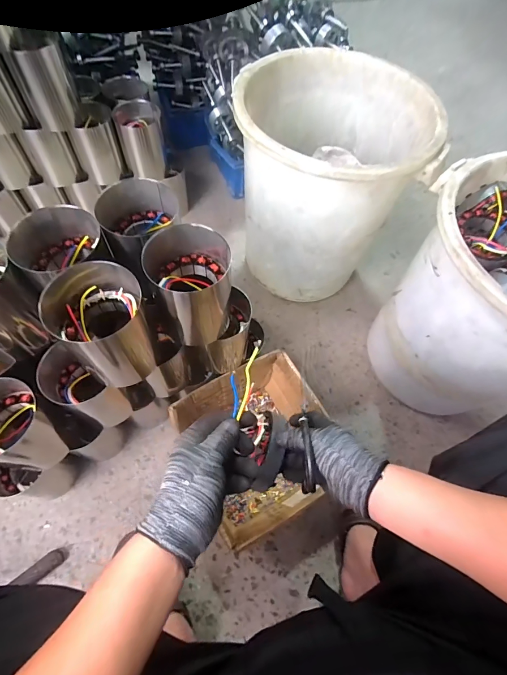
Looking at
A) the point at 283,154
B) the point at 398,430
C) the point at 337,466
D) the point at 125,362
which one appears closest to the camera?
the point at 337,466

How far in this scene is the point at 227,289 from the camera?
52.6cm

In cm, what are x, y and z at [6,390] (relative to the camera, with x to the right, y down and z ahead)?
(-42.3, 9.1, 58.9)

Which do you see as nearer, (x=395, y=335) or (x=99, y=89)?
(x=395, y=335)

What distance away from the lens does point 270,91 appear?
2.535 feet

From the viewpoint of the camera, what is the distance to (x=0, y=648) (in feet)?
1.09

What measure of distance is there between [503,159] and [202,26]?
0.95m

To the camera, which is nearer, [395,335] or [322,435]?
[322,435]

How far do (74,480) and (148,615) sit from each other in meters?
0.58

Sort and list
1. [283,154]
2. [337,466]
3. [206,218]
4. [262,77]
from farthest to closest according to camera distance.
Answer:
[206,218], [262,77], [283,154], [337,466]

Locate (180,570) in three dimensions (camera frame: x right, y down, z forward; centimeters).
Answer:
(-6.4, 20.3, 29.9)

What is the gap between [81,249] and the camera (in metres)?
0.55

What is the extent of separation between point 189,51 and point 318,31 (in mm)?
433

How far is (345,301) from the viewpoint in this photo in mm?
1024

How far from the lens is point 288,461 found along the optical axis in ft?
1.63

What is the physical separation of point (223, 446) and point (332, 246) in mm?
566

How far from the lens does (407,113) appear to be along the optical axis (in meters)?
0.75

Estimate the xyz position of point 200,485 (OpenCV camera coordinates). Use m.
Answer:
(-0.049, 0.136, 0.316)

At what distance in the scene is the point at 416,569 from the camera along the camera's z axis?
38.8 centimetres

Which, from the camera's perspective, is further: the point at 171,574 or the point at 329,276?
the point at 329,276

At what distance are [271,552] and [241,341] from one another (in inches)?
17.80

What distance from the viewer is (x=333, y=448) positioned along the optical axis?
40.0 centimetres

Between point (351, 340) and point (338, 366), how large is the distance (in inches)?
3.53
